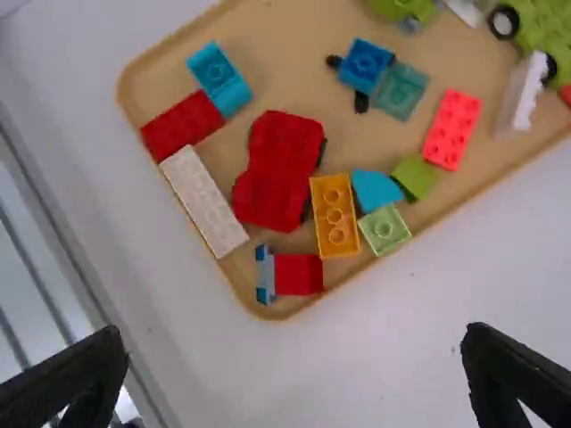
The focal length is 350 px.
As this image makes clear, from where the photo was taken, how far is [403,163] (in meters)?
0.27

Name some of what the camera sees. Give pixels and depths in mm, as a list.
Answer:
- red brick (451, 129): 289 mm
- white brick (203, 201): 293 mm
- orange-yellow block (335, 216): 279 mm
- light green block (384, 229): 275 mm

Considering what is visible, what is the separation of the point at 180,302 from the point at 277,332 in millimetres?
89

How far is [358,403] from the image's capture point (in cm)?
29.0

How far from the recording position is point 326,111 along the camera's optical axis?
0.31 metres

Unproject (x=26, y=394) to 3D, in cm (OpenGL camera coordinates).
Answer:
(-4.7, -3.1, -6.1)

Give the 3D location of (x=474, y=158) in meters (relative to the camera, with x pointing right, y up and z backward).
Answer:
(0.155, 0.051, -0.296)

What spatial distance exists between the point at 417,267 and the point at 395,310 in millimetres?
40

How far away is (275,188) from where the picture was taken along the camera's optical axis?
0.28 meters

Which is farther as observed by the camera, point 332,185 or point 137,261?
point 137,261

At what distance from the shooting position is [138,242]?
312 mm

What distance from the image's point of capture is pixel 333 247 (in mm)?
276

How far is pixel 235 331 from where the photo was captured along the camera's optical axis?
0.30 metres

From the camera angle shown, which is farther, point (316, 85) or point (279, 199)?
point (316, 85)

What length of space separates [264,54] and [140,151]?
0.471 feet

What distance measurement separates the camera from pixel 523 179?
29.4 centimetres

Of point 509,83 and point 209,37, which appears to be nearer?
point 509,83

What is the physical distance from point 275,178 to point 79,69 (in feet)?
0.73
